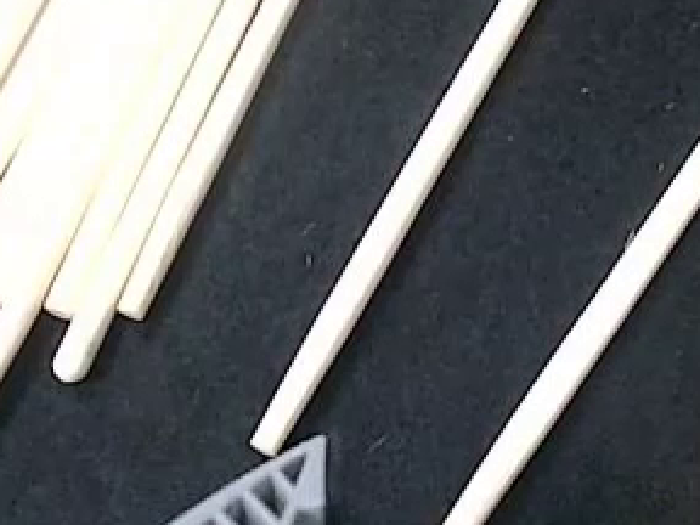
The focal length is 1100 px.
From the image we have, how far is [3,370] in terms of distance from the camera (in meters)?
0.18

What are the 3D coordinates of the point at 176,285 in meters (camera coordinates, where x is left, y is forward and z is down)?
(0.029, 0.184, 0.004)

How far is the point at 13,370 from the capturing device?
7.16 inches

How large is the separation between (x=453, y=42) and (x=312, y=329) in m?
0.06

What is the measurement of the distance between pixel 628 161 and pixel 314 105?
55 mm

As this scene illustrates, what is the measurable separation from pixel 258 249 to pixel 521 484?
0.06m

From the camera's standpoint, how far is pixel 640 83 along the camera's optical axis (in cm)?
18.7

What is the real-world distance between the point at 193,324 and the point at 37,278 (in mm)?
28

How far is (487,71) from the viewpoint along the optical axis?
0.625 ft

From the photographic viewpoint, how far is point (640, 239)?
17.5 cm

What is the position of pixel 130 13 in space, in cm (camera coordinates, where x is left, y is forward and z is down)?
(4.0, 20.6, -4.5)

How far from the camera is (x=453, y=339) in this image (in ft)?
0.57

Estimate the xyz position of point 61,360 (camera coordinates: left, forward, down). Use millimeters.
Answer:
(46, 178, 16)

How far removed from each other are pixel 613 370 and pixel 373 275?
4.1 centimetres

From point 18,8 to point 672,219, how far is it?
0.408ft

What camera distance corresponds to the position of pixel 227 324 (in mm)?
180

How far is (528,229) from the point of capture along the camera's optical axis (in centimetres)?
17.9

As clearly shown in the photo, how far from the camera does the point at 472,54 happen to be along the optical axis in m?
0.19
